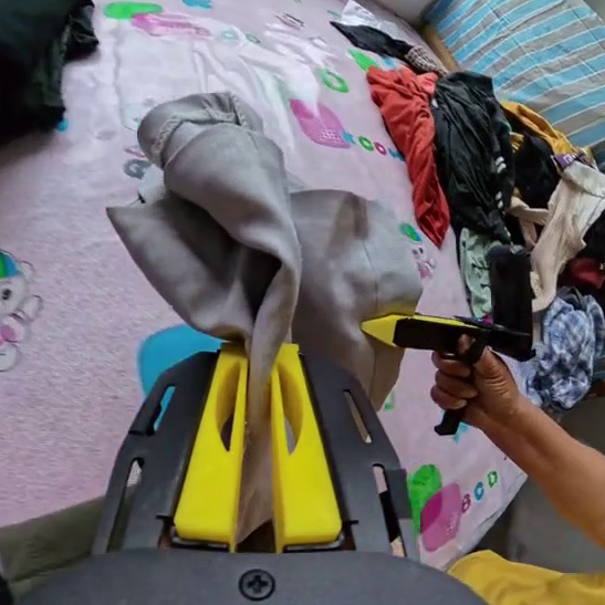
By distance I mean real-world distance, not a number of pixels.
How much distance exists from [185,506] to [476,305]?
742 mm

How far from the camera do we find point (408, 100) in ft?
2.137

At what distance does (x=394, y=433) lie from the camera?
465 millimetres

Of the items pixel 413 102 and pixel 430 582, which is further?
pixel 413 102

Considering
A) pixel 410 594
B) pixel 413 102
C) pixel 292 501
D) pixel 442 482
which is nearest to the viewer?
pixel 410 594

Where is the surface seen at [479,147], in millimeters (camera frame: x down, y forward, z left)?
(-398, 691, -457)

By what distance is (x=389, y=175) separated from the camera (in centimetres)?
64.1

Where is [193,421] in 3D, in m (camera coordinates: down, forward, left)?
(0.033, 0.079, 0.030)

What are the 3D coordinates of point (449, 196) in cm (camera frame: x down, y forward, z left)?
(-24.3, 66.1, -33.6)

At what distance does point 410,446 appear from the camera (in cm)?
47.5

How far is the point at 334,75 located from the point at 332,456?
34.45 inches

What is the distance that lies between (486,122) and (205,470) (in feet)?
3.277

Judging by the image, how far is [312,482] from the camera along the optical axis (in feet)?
0.222

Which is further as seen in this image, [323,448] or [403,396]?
[403,396]

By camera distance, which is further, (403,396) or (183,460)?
(403,396)

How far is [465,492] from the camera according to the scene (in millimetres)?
514

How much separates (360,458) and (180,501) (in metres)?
0.047

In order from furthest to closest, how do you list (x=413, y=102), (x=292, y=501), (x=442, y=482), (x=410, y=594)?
(x=413, y=102), (x=442, y=482), (x=292, y=501), (x=410, y=594)

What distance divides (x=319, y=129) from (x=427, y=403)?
0.550 metres

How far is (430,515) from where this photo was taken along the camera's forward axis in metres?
0.460

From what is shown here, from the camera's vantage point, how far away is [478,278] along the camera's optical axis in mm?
691

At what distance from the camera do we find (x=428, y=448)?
0.493m

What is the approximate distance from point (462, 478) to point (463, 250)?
48.4 centimetres
